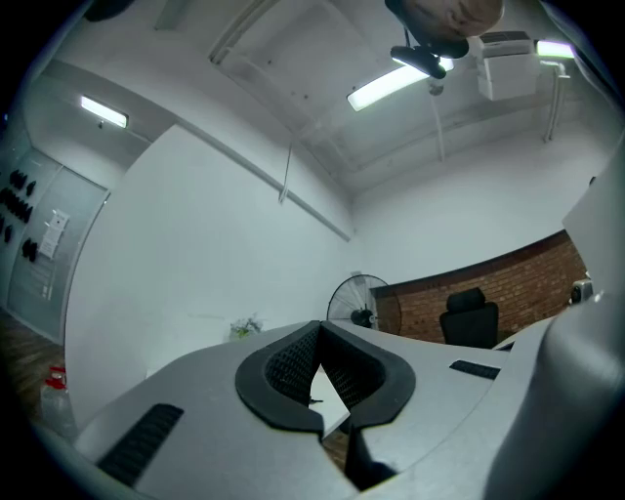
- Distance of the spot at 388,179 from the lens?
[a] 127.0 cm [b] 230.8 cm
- b
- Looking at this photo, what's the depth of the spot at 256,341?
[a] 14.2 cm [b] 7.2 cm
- b
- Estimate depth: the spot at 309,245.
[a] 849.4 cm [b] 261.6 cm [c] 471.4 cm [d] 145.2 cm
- d
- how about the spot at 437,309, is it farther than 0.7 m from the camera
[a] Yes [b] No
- a
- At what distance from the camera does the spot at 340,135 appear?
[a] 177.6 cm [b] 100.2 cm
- a
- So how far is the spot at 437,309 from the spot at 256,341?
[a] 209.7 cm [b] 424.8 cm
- a
